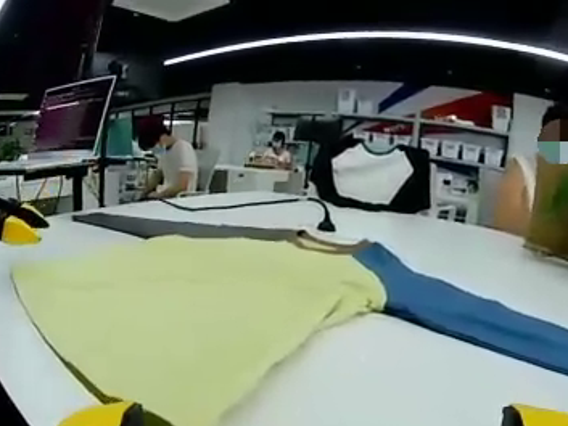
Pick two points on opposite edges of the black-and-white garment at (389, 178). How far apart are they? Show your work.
True span: about 46.1 cm
Endpoints: (314, 165), (430, 186)
Apparent span = sqrt((430 - 314)^2 + (186 - 165)^2) = 118 px
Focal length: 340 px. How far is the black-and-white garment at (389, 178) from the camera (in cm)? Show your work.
Depth = focal length * true span / apparent span = 340 * 46.1 / 118 = 132.8 cm
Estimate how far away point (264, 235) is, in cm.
55.7
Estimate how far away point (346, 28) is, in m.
3.37
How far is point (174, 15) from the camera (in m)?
2.75
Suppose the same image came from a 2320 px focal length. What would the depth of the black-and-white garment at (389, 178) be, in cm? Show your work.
Depth = focal length * true span / apparent span = 2320 * 46.1 / 118 = 906.4 cm
